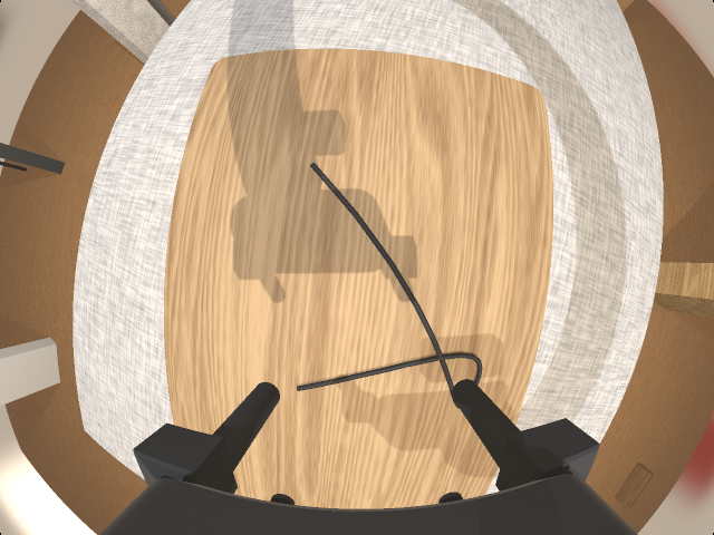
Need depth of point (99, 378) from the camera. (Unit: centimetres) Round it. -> Looks like 24 cm.
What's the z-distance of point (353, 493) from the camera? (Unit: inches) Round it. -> Looks like 9 in.
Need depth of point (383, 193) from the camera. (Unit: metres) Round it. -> That's 0.22 m.
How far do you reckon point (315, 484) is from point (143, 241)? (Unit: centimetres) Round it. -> Approximately 32 cm.
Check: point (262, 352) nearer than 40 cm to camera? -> yes
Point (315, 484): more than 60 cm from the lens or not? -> no
